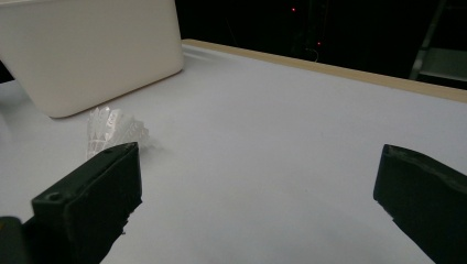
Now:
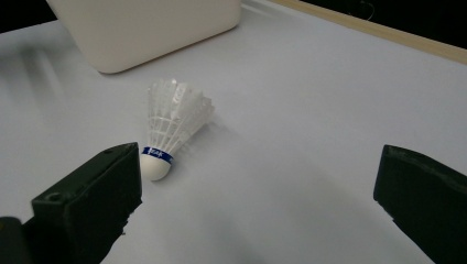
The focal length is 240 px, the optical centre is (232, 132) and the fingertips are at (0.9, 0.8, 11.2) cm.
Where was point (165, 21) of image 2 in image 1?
[111, 69]
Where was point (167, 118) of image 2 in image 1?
[102, 139]
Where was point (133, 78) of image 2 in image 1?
[82, 119]
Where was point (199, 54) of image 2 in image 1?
[146, 94]
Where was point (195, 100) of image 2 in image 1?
[127, 123]
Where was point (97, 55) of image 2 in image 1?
[47, 101]
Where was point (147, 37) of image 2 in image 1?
[94, 83]
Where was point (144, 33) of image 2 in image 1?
[92, 80]
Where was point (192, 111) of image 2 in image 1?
[125, 132]
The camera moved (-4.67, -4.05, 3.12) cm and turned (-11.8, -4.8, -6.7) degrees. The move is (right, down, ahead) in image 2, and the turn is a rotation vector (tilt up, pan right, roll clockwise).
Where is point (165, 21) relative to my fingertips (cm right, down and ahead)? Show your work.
Match in image 1: (111, 69)
Lens distortion: small
Corrected for the turn = (111, 69) rotated by (11.8, 4.8, 6.7) degrees = (138, 2)
Disparity in x = 138 - 165 = -27 px
Pixels from centre = 138 - 232 = -94 px
Depth = (focal length · move right - pixels from centre · move ahead) / disparity = (240 · (-4.67) - (-94) · 3.12) / (-27) = (-1120.8 - (-293.28)) / (-27) = -827.52 / (-27) = 30.6 cm
Right of the camera ≈ -8.6 cm
Down from the camera ≈ -14.3 cm
Offset = (right, down, depth) - fingertips = (-8.6, -14.3, 30.6) - (0.9, 0.8, 11.2) = (-9.5, -15.1, 19.4) cm
Between the fingers? no
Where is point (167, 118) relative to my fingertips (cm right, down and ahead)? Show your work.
Match in image 1: (102, 139)
Lens distortion: small
Corrected for the turn = (102, 139) rotated by (11.8, 4.8, 6.7) degrees = (127, 76)
Disparity in y = 76 - 118 = -42 px
Pixels from centre = 76 - 132 = -56 px
Depth = (focal length · move down - pixels from centre · move ahead) / disparity = (240 · (-4.05) - (-56) · 3.12) / (-42) = (-972 - (-174.72)) / (-42) = -797.28 / (-42) = 19.0 cm
Right of the camera = (x - centre x) · depth / focal length = (167 - 232) · 19.0 / 240 = -5.1 cm
Down from the camera = (y - centre y) · depth / focal length = (118 - 132) · 19.0 / 240 = -1.1 cm
Offset = (right, down, depth) - fingertips = (-5.1, -1.1, 19.0) - (0.9, 0.8, 11.2) = (-6.0, -1.9, 7.8) cm
Between the fingers? no
